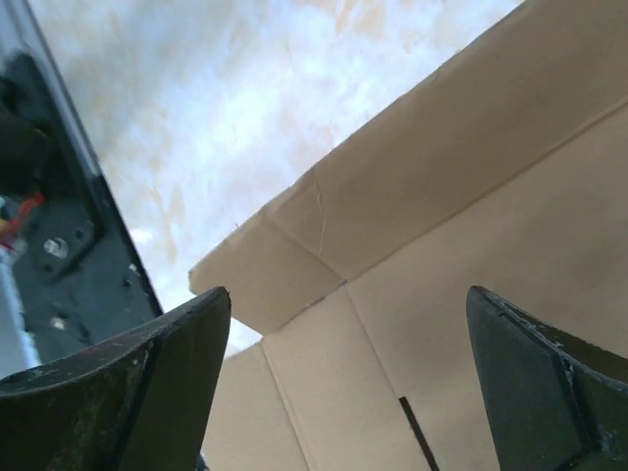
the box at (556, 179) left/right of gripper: Right
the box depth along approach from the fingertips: 5.7cm
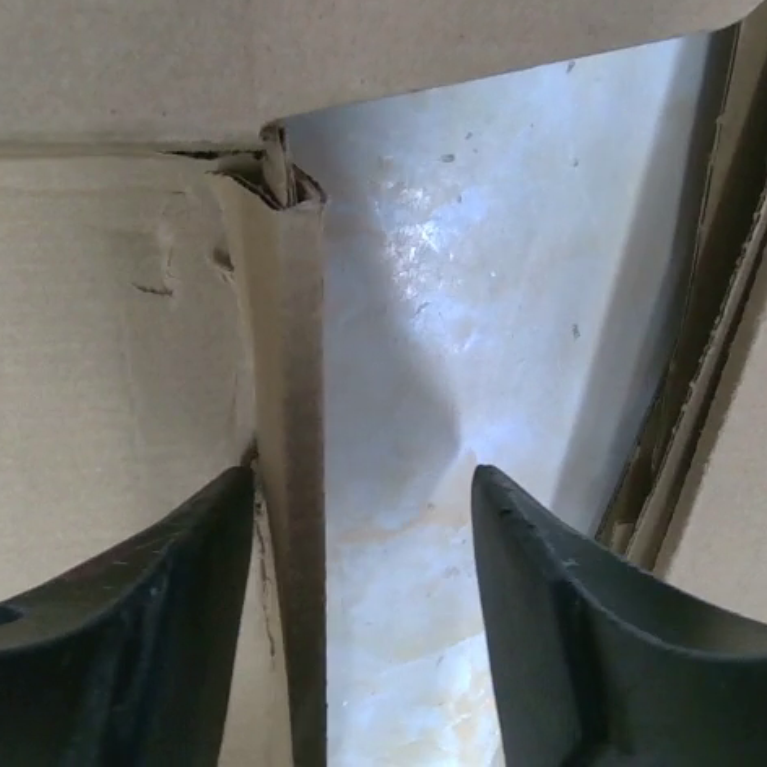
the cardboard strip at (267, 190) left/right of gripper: Left
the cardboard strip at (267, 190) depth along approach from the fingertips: 1.9cm
